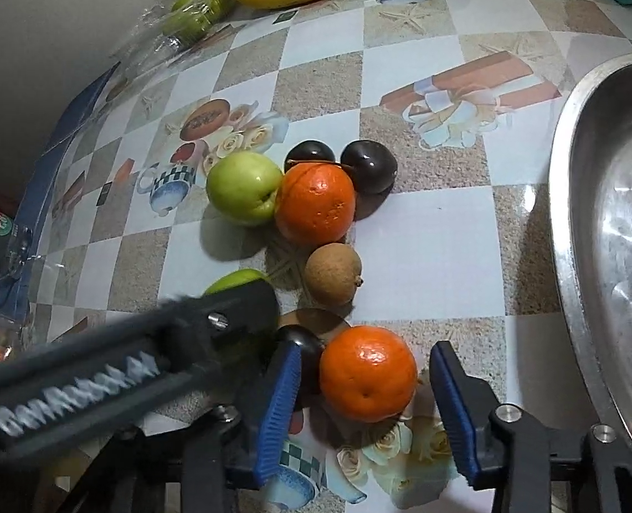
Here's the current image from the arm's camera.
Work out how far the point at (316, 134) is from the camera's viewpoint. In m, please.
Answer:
It's 0.192 m away.
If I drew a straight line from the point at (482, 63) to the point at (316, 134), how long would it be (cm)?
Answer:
Best guess: 11.1 cm.
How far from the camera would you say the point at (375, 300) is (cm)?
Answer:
Depth: 14.6 cm.
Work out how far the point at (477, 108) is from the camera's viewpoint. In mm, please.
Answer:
Close to 155 mm.
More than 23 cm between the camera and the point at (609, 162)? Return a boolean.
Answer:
false
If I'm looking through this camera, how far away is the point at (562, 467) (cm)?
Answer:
The point at (562, 467) sits about 5.3 cm away.
